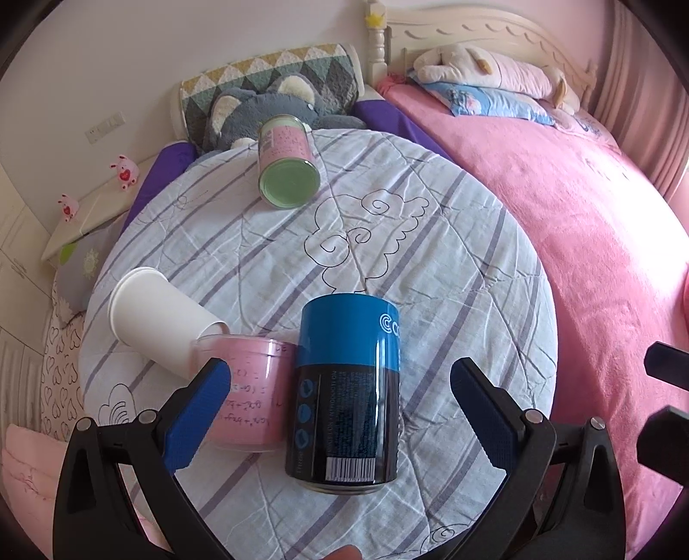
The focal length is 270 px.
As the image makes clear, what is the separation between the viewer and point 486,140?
0.642 metres

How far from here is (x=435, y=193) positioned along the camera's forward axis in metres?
0.287

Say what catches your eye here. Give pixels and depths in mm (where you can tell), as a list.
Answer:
- white paper cup (162, 330): 160 mm
- patterned cushion (267, 73): 728 mm
- pink cup (252, 396): 135 mm
- grey plush toy (263, 106): 704 mm
- white nightstand (86, 216)
- round striped table (431, 267): 231 mm

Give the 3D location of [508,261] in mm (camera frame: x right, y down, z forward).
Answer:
(171, -23, 227)

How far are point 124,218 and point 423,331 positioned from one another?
108.6cm

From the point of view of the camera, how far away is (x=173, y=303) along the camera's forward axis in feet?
0.566

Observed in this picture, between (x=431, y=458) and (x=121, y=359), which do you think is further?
(x=121, y=359)

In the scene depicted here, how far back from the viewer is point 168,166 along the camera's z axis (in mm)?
695

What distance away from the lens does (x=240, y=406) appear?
0.131 meters

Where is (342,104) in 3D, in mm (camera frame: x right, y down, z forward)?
(16, -676, 833)

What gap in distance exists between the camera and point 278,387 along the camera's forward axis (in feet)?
0.476

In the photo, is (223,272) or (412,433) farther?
(223,272)

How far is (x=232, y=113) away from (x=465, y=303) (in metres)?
0.912

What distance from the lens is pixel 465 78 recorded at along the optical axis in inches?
28.88

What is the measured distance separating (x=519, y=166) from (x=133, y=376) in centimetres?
91.2

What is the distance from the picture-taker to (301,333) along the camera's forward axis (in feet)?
0.532

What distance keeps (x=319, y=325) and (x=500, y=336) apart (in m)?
0.152

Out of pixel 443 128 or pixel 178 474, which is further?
pixel 443 128
